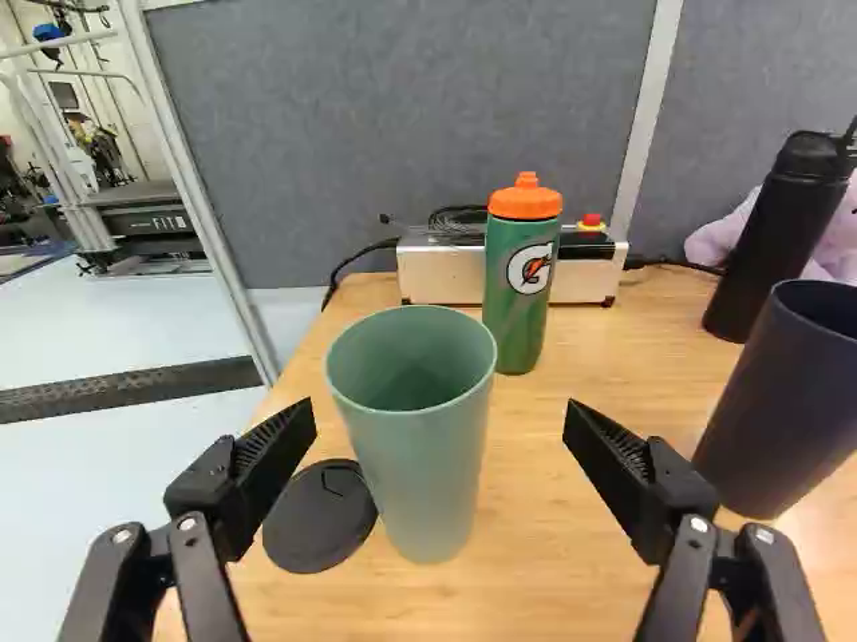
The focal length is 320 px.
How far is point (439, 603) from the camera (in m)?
0.20
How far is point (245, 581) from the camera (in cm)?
21.8
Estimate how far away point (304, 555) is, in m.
0.23
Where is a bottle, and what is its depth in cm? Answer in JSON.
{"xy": [522, 246], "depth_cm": 29.8}
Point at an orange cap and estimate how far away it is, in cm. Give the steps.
Pixel: (525, 201)
Opposite edges: (492, 195), (561, 195)
Size in the image = 561 - 492 = 69 px
True size ≈ 6.3 cm
Depth = focal length * true size / size in the image = 320 * 6.3 / 69 = 29.2 cm
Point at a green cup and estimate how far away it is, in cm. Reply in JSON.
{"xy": [411, 367], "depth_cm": 21.6}
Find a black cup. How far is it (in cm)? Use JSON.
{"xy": [781, 431], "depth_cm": 19.5}
